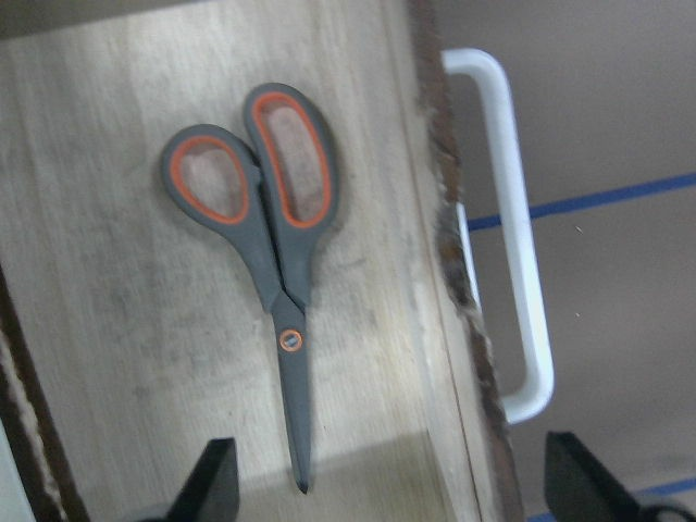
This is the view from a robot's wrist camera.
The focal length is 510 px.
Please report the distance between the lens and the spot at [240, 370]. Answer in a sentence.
The spot at [240, 370] appears at a camera distance of 0.246 metres.
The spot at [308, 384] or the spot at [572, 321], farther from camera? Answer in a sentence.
Looking at the spot at [308, 384] and the spot at [572, 321], the one further back is the spot at [572, 321].
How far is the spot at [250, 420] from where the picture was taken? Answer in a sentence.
In camera coordinates, the spot at [250, 420] has a depth of 0.250 metres.
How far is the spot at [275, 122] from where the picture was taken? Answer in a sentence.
From where the picture was taken, the spot at [275, 122] is about 0.237 metres away.
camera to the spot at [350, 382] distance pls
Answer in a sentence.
From where the picture was taken, the spot at [350, 382] is about 0.253 metres away.
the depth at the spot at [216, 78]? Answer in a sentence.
Seen from the camera, the spot at [216, 78] lies at a depth of 0.233 metres.
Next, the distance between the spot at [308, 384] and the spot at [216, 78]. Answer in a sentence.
The segment joining the spot at [308, 384] and the spot at [216, 78] has a length of 0.152 metres.
